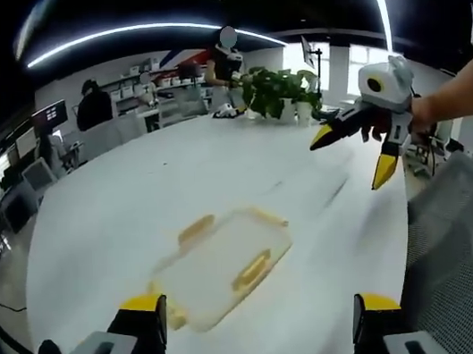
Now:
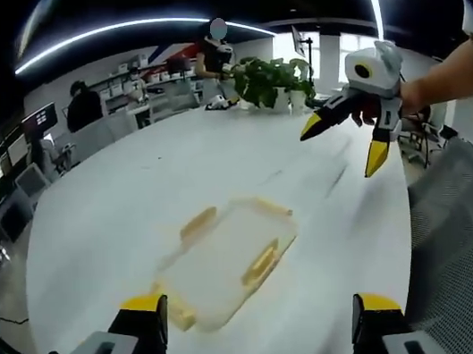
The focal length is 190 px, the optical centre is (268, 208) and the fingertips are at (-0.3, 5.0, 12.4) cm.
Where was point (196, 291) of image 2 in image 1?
[189, 294]
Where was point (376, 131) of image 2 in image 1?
[386, 145]
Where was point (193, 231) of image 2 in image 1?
[191, 237]
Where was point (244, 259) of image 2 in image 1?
[237, 266]
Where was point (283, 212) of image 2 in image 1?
[279, 222]
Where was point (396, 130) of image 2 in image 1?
[405, 145]
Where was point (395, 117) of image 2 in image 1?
[405, 132]
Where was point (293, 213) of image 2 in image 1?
[289, 224]
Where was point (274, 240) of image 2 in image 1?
[267, 250]
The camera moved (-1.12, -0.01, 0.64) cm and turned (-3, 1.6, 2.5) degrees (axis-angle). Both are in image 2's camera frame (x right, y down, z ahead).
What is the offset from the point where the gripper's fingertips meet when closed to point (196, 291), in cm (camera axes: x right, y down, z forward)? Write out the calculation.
Match in image 1: (189, 294)
Lens distortion: too large to triangulate
Estimated depth ≈ 17.9 cm
Right of the camera ≈ -7.7 cm
Down from the camera ≈ 9.0 cm
Offset = (right, down, depth) - fingertips = (-7.7, 9.0, 17.9) - (-0.3, 5.0, 12.4) = (-7.4, 4.0, 5.5) cm
Would the fingertips close on that exact spot? no
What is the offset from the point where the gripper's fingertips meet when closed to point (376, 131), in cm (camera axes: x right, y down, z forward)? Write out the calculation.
Match in image 1: (386, 145)
Lens distortion: too large to triangulate
Estimated depth ≈ 20.5 cm
Right of the camera ≈ 14.3 cm
Down from the camera ≈ -10.0 cm
Offset = (right, down, depth) - fingertips = (14.3, -10.0, 20.5) - (-0.3, 5.0, 12.4) = (14.6, -15.0, 8.1) cm
Would the fingertips close on that exact spot? no
